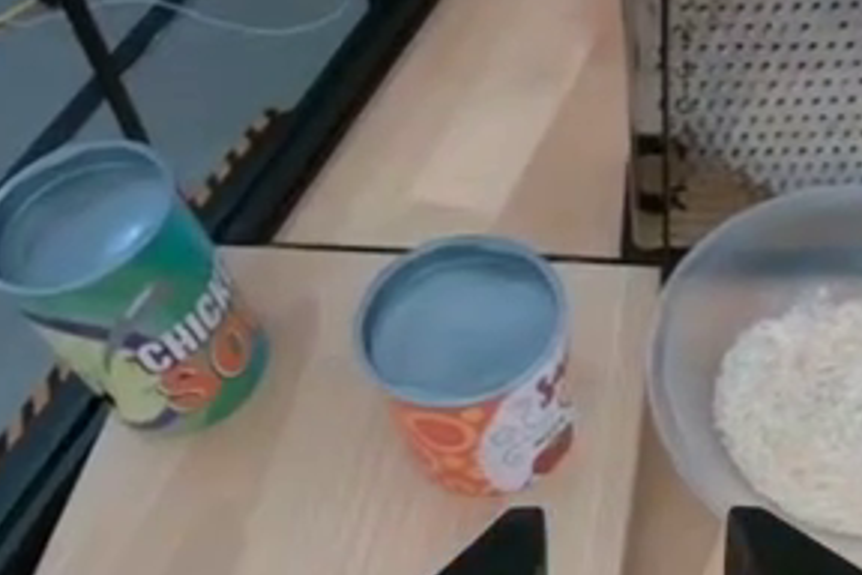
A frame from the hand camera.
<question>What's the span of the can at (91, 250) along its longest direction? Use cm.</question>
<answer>It's about 10.3 centimeters long.</answer>
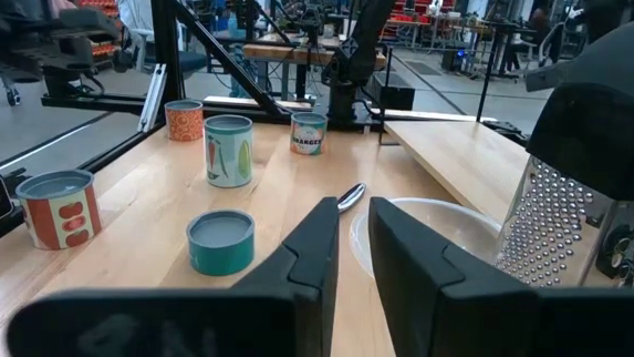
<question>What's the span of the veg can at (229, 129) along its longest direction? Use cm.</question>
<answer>It's about 10.2 centimeters long.</answer>
